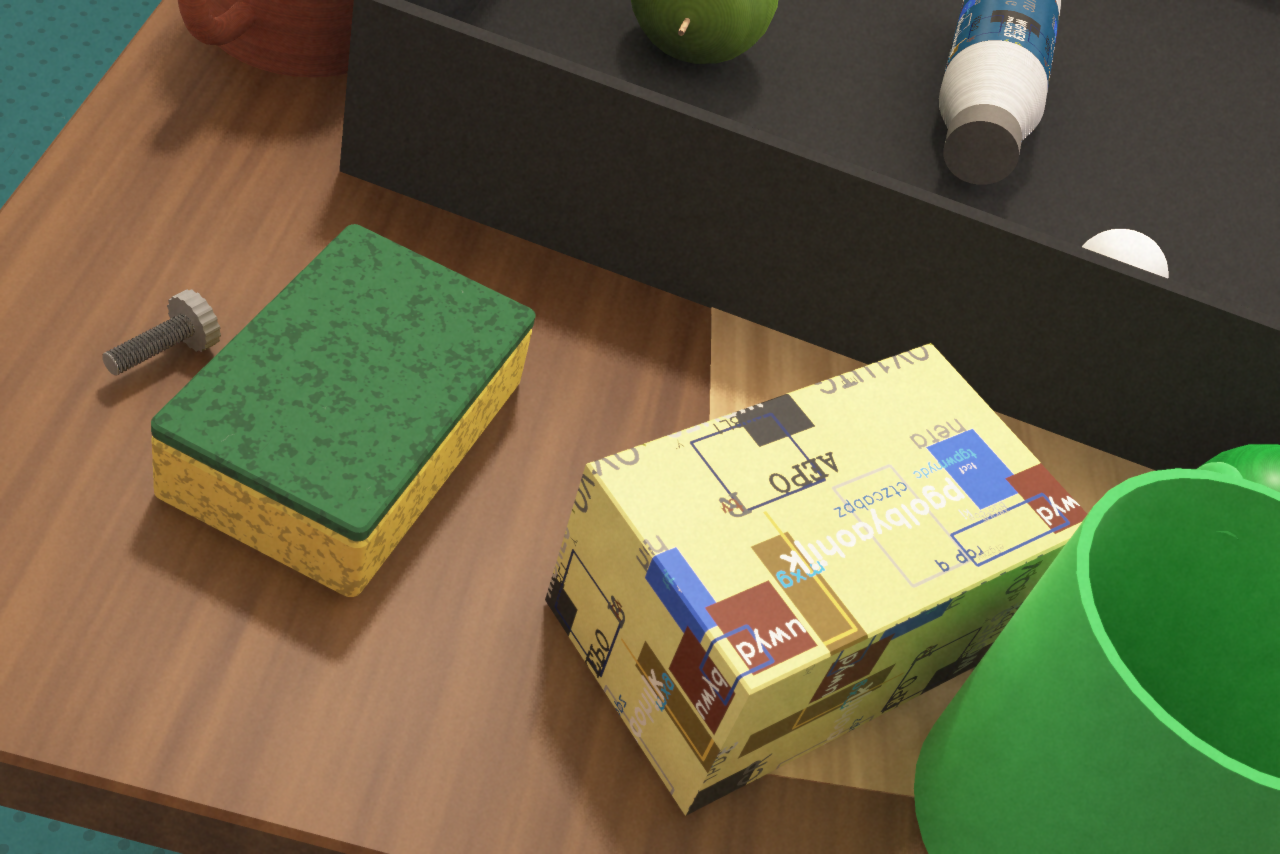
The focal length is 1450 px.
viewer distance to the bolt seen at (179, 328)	0.45m.
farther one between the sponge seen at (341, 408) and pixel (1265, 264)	Pixel (1265, 264).
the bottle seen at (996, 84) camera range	0.59m.
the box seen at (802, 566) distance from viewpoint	0.37m.
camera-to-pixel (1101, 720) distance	0.32m.
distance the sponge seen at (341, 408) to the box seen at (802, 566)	0.14m.
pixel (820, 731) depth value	0.40m.
